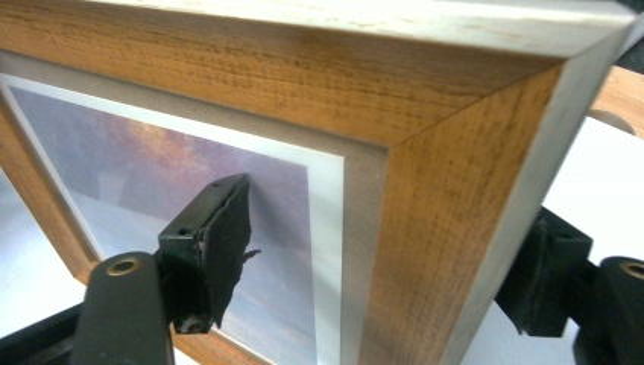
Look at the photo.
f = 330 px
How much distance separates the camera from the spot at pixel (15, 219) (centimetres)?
30.3 cm
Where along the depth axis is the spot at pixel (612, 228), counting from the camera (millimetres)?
204 mm
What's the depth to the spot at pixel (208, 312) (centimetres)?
6.6 cm
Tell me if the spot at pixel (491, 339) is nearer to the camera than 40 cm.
Yes
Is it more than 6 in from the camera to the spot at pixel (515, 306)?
No
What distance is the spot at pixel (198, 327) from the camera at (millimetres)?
67 mm
